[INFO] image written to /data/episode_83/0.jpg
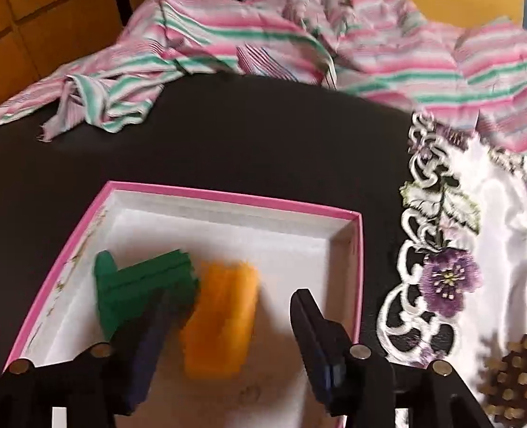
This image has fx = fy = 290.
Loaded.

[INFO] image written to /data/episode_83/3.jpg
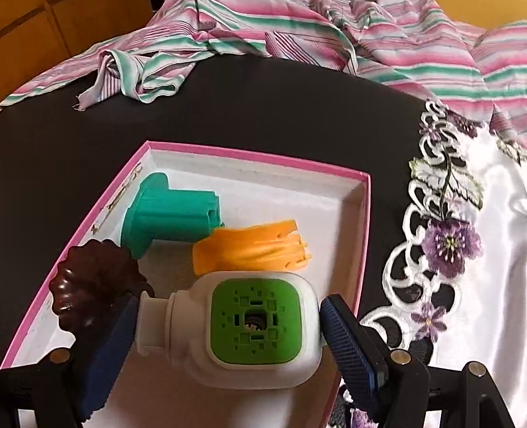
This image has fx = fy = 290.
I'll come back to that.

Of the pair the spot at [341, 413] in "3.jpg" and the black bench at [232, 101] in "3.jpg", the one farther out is the black bench at [232, 101] in "3.jpg".
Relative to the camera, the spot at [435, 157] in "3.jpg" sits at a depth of 0.238 m.
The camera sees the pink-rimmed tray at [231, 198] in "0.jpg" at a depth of 0.186 m.
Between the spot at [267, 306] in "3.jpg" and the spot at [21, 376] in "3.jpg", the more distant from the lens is the spot at [267, 306] in "3.jpg".
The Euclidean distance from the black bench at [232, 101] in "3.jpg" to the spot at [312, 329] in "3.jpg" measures 0.268 m.
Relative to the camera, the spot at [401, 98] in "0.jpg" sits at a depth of 0.384 m.
